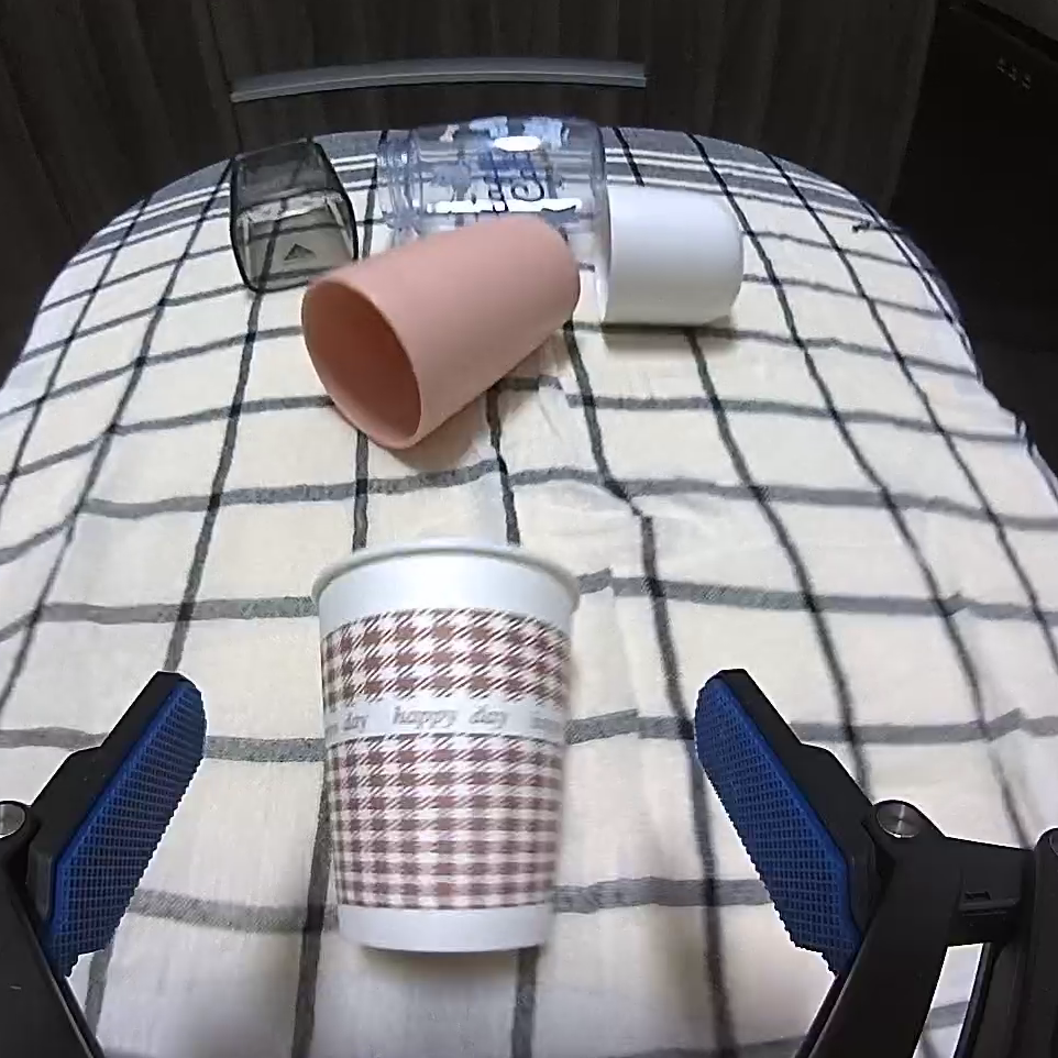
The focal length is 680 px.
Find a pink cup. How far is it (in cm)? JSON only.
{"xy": [411, 331], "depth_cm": 22.2}
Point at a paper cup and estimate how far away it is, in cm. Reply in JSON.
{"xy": [441, 639], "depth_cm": 14.8}
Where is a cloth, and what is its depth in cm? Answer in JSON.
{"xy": [802, 495], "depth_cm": 24.2}
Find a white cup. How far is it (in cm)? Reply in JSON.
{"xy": [668, 246], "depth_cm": 26.7}
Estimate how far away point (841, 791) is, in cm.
7.3
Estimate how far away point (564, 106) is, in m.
0.806
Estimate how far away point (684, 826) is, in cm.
17.1
